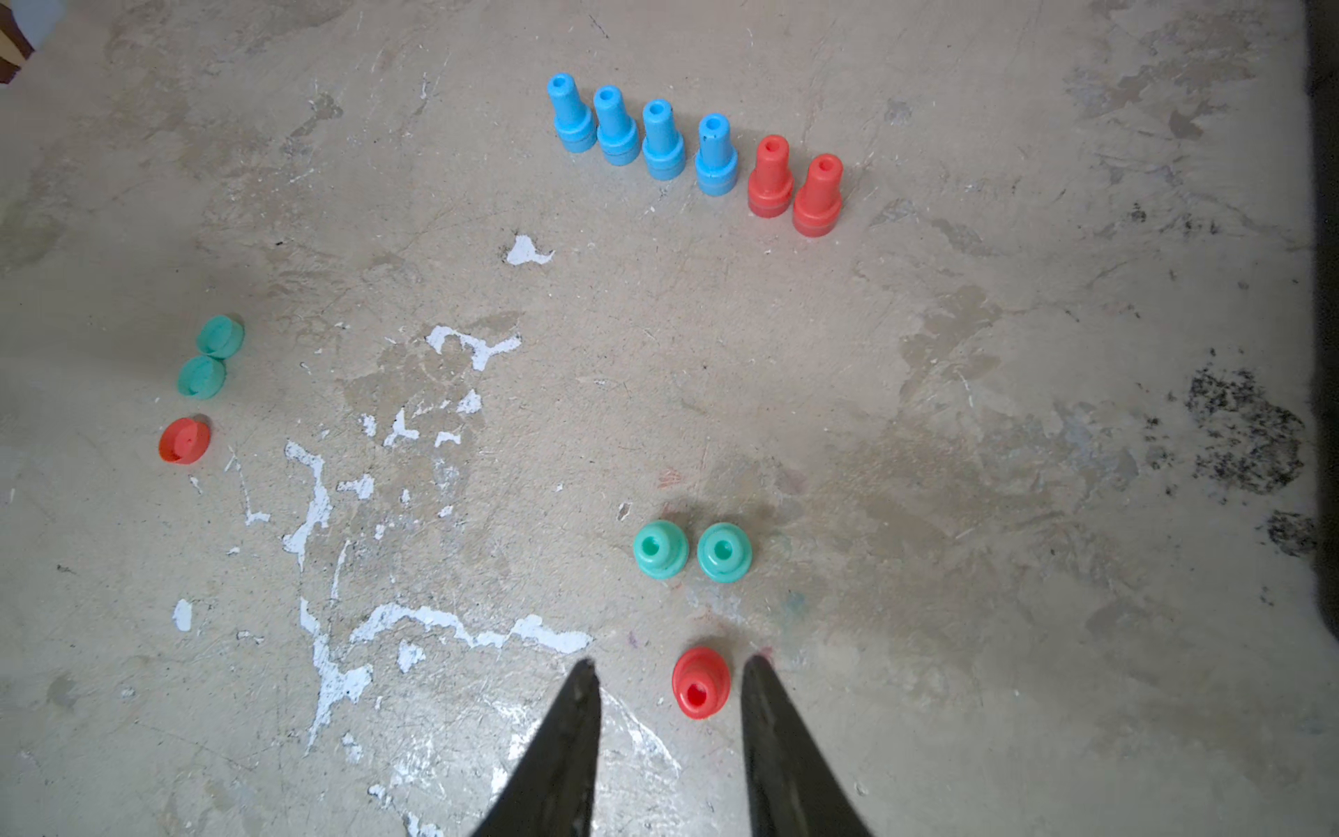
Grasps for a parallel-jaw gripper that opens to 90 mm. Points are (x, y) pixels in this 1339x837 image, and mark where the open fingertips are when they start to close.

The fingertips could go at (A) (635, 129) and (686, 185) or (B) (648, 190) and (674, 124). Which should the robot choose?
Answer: B

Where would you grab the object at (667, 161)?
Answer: [[653, 193], [679, 123]]

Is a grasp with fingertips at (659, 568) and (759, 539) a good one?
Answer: No

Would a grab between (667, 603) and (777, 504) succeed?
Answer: No

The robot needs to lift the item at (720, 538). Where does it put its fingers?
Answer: [[711, 477], [736, 635]]

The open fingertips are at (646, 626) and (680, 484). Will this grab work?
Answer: Yes

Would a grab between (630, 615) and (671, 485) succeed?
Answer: Yes

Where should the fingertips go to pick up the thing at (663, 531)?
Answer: [[664, 619], [665, 490]]

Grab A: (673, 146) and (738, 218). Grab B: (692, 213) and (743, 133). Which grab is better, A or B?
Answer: B

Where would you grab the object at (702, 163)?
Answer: [[696, 209], [736, 136]]

